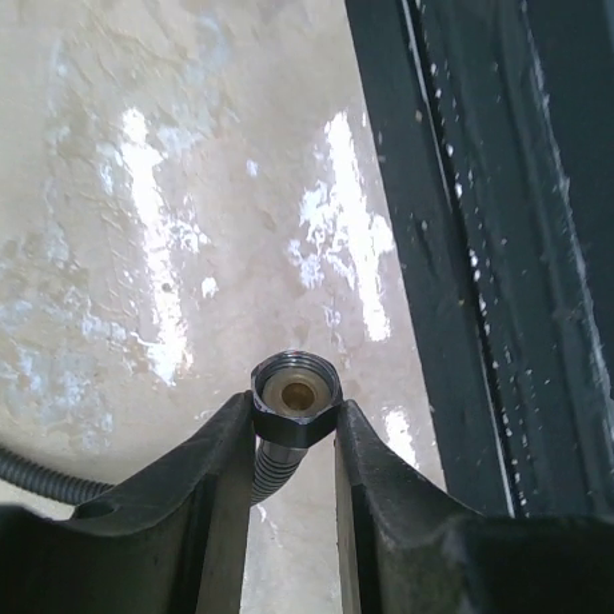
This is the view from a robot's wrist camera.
Can I get the width of the hose end nut seen at (295, 383)? In centimetres, please. Reply in plain English.
Answer: To fit around the hose end nut seen at (295, 383), the fingers should spread 2.3 cm.
How far from the camera would you say the hose end nut seen at (295, 383) is? In centimetres, please. Reply in plain English.
Answer: Judging by eye, the hose end nut seen at (295, 383) is 14.2 cm from the camera.
